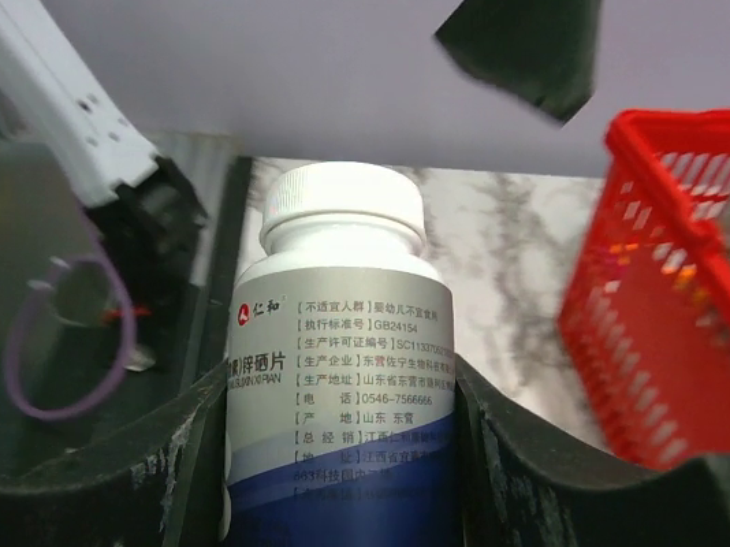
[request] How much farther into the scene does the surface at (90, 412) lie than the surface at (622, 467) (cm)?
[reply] 39.2 centimetres
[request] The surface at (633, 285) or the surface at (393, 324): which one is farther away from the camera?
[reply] The surface at (633, 285)
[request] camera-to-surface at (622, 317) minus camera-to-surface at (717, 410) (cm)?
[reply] 10.5 centimetres
